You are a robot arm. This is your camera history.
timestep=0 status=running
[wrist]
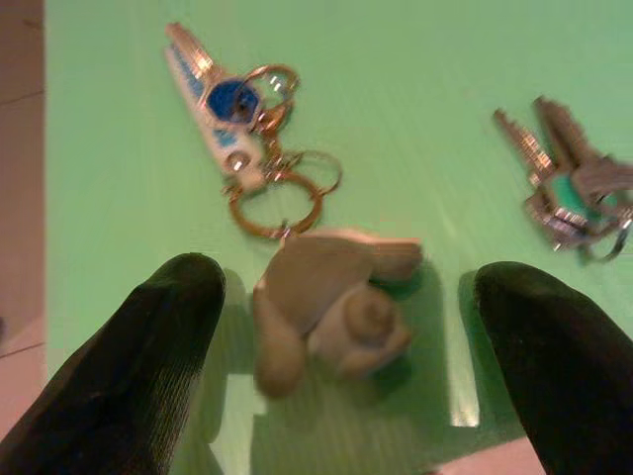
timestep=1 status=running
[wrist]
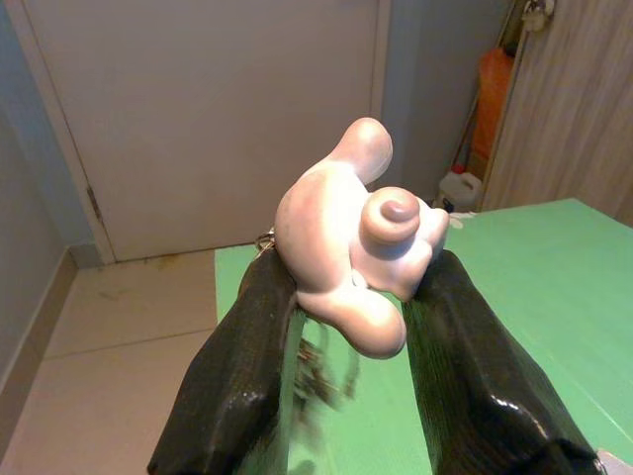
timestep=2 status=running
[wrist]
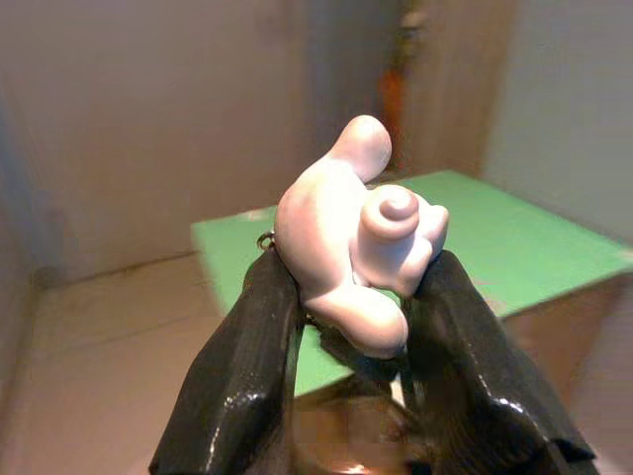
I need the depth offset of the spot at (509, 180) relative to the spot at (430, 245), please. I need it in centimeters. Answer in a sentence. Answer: In this image, the spot at (509, 180) is behind the spot at (430, 245) by roughly 75.0 centimeters.
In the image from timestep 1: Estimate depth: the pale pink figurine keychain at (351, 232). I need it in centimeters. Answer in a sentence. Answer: The pale pink figurine keychain at (351, 232) has a depth from the camera of 7.8 centimeters.
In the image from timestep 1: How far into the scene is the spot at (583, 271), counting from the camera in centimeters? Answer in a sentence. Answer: The estimated depth of the spot at (583, 271) from the camera is 51.4 centimeters.
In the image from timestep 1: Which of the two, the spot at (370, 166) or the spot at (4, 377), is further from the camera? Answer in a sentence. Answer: Out of the spot at (370, 166) and the spot at (4, 377), the one further from the camera is the spot at (4, 377).
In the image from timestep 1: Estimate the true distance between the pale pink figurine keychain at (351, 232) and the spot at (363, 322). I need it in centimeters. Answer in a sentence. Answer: The real-world distance between the pale pink figurine keychain at (351, 232) and the spot at (363, 322) is approximately 1.7 centimeters.
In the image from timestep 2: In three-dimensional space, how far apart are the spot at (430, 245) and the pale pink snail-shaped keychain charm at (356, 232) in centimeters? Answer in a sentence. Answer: The segment joining the spot at (430, 245) and the pale pink snail-shaped keychain charm at (356, 232) has a length of 1.5 centimeters.
